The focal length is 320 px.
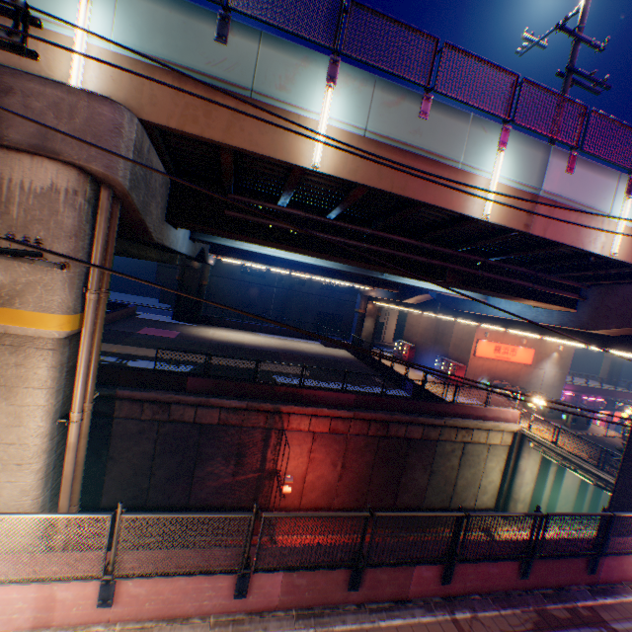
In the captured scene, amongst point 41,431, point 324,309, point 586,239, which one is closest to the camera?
point 41,431

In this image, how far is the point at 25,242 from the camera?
4.29 metres

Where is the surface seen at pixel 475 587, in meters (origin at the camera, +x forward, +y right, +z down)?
(7.64, 3.85, 6.55)

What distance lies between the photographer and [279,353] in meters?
29.2

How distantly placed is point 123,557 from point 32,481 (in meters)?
2.82

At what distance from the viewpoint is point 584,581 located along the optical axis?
8578 mm

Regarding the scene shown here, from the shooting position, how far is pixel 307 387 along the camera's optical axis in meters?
17.5

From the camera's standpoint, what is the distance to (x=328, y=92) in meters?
7.36

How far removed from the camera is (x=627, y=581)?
29.6 feet

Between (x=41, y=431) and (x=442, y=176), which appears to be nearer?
(x=41, y=431)

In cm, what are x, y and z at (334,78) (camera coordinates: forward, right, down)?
(741, 43, -557)

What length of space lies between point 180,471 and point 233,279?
3414 cm

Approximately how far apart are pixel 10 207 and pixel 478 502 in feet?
87.7

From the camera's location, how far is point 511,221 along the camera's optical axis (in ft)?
30.1

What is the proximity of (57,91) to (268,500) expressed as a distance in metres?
18.6

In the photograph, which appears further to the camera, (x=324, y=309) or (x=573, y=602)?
(x=324, y=309)

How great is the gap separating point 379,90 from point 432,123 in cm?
161

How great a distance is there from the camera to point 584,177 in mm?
9547

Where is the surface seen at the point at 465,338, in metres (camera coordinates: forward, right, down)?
(30.12, 14.26, 2.12)

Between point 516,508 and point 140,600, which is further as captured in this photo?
point 516,508

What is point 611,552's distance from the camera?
843cm

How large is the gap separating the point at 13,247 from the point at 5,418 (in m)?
3.29

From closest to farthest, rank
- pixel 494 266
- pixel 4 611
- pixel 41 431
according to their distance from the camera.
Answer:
pixel 4 611
pixel 41 431
pixel 494 266
